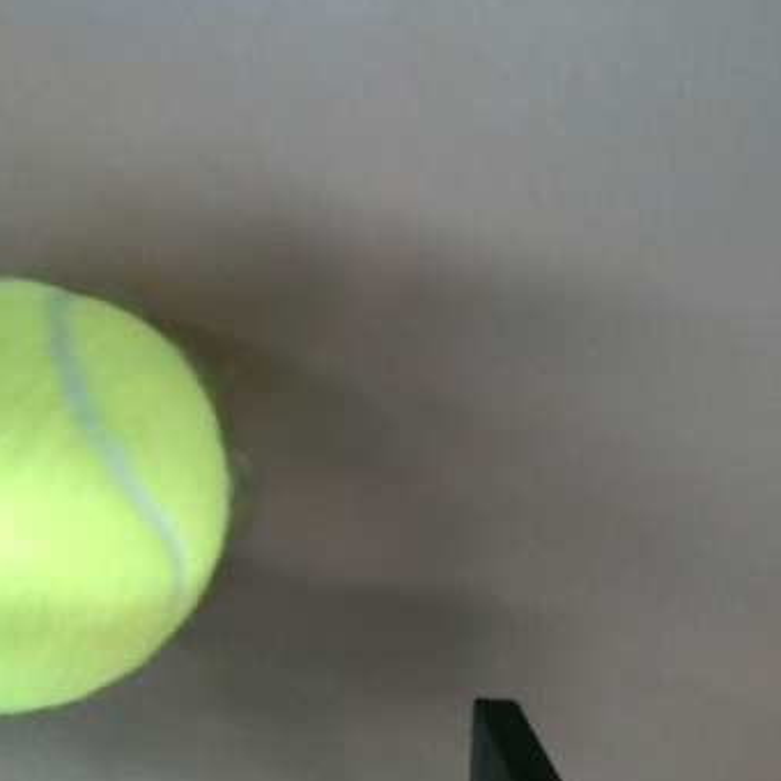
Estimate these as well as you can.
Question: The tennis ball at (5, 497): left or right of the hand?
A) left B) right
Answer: A

